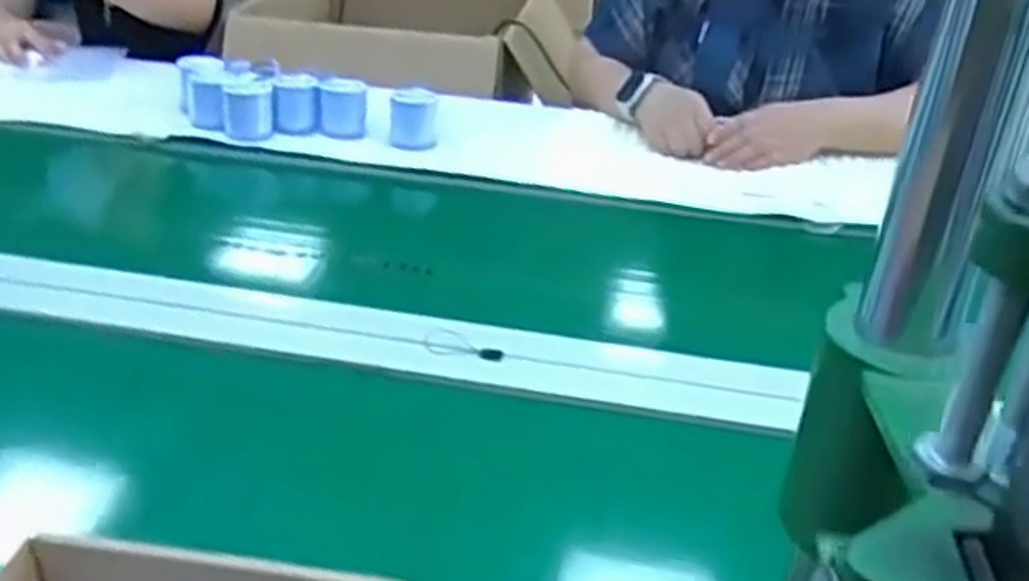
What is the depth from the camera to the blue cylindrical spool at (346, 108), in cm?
120.0
